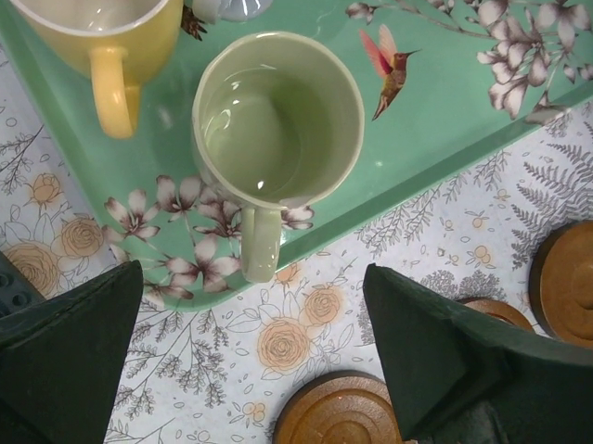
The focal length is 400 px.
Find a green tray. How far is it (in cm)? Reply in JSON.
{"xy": [441, 126], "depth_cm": 31.2}
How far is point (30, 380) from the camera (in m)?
0.08
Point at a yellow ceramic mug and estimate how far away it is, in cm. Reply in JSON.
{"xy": [110, 35], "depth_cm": 16.9}
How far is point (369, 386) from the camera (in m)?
0.29
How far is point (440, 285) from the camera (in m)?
0.32
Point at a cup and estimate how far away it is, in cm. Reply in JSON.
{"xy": [277, 107], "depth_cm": 27.9}
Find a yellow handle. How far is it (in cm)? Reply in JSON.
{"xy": [116, 96], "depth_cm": 17.8}
